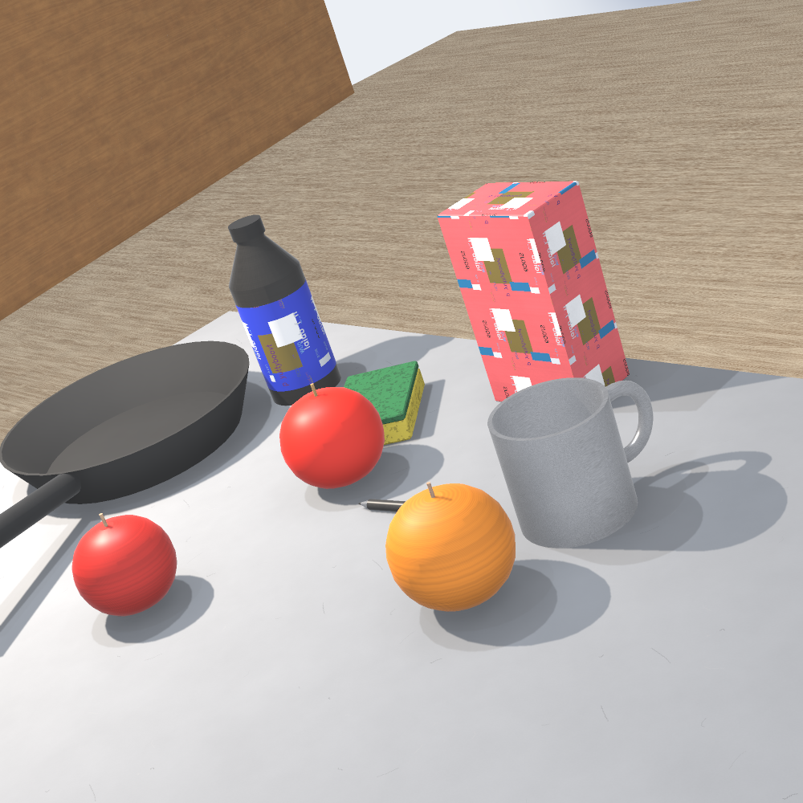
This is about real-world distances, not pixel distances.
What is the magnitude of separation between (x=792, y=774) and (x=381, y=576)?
340 millimetres

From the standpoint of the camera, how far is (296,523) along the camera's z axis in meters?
1.007

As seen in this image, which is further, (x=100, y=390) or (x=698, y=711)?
(x=100, y=390)

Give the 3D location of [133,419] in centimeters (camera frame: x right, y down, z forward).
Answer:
(-25.8, 1.7, 128.7)

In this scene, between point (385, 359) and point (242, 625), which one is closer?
point (242, 625)

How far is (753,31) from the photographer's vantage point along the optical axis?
5205mm

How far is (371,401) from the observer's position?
3.614 ft

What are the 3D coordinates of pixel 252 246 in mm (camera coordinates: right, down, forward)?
(-129, -135, 1163)

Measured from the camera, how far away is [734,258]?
330.6 cm

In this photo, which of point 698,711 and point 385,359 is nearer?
point 698,711

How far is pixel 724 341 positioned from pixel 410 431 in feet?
6.493

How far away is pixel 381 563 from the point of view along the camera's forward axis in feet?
3.009

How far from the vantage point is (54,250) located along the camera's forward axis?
16.631ft

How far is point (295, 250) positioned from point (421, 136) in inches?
43.50

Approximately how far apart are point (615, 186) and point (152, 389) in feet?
9.727

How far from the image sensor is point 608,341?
103.1cm

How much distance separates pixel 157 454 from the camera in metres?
1.120
